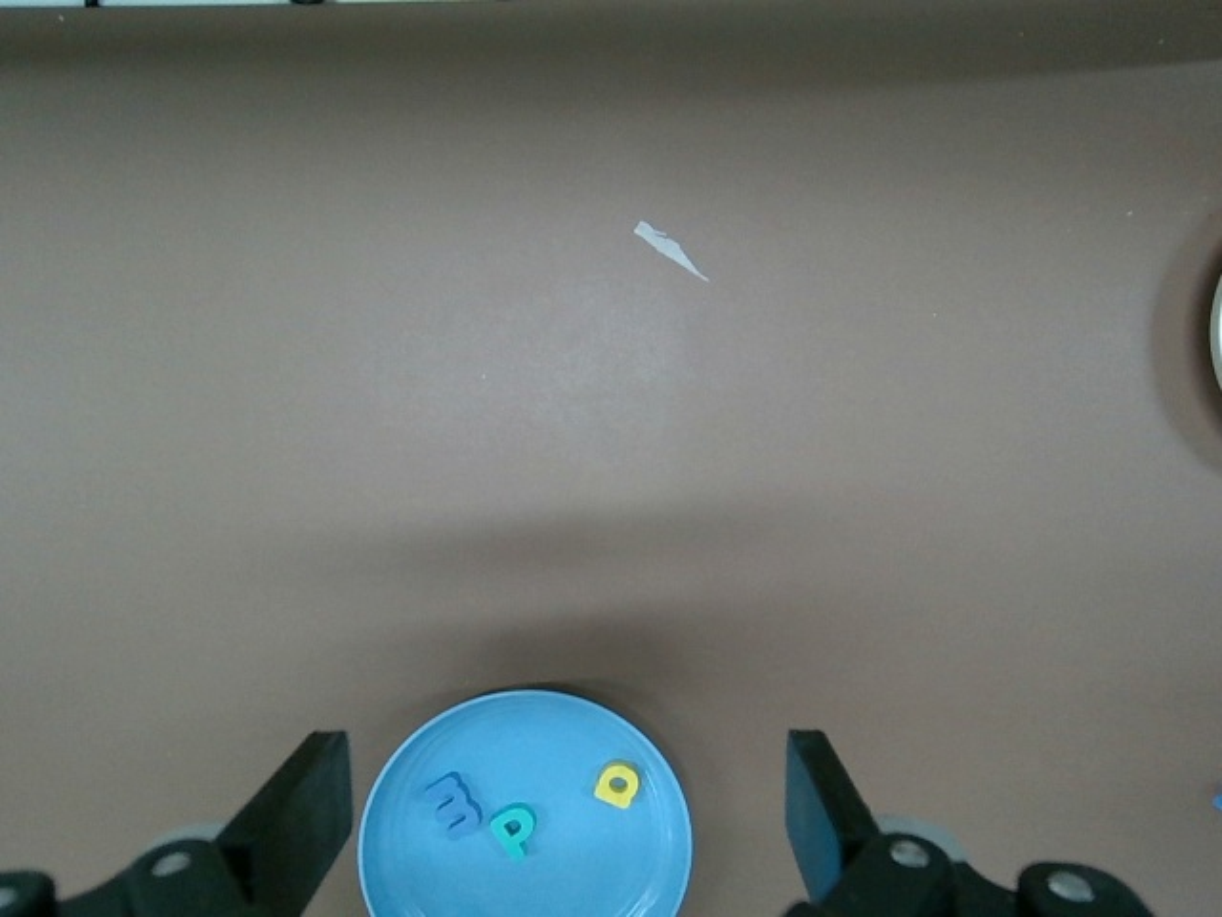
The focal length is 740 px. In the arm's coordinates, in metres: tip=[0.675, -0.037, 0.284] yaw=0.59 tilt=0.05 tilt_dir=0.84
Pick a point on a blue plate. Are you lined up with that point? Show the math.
Blue plate: at (554, 755)
Spot straight below the gripper: (577, 532)
Error right in the picture ≈ -0.018 m
Error up in the picture ≈ -0.138 m
Picture right, in the arm's axes = (cos(yaw), sin(yaw)) = (cos(0.59), sin(0.59)) = (0.831, 0.556)
Picture up, in the arm's axes = (-sin(yaw), cos(yaw)) = (-0.556, 0.831)
Move = error right · picture right + error up · picture up = -0.018 · (0.831, 0.556) + (-0.138) · (-0.556, 0.831) = (0.062, -0.125) m
Goal = tip + move = (0.675, -0.037) + (0.062, -0.125) = (0.737, -0.162) m
Length of the move = √(0.062² + (-0.125)²) = 0.140 m
Lined up (within 0.02 m)? 0.140 ≥ 0.02, so no
